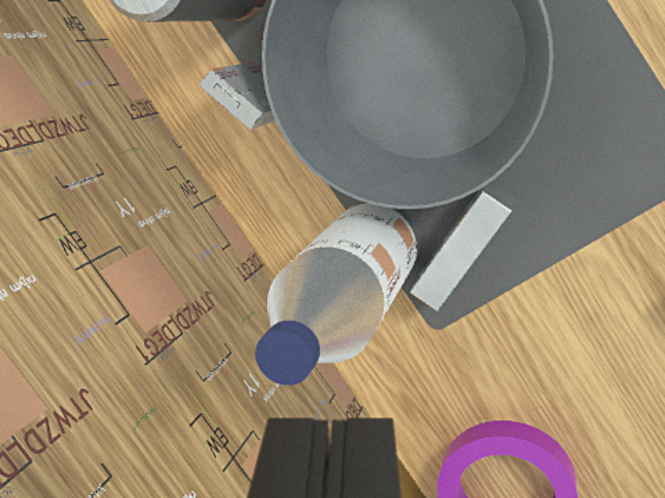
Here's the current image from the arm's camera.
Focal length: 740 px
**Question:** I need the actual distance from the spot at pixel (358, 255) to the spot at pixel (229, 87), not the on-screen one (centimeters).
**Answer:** 13.9 cm

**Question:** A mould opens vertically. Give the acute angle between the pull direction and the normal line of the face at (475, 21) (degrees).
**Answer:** 0 deg

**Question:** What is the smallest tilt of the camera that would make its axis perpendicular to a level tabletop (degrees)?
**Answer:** 24 deg

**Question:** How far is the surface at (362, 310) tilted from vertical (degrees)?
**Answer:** 26 deg

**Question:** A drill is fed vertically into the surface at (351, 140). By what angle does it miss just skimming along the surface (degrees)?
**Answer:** 19 deg

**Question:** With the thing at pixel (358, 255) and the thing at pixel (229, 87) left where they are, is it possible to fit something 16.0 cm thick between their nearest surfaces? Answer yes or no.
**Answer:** no

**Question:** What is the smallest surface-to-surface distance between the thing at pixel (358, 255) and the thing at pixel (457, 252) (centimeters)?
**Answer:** 0.7 cm

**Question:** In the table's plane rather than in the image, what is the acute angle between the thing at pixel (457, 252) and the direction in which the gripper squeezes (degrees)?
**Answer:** 57 deg

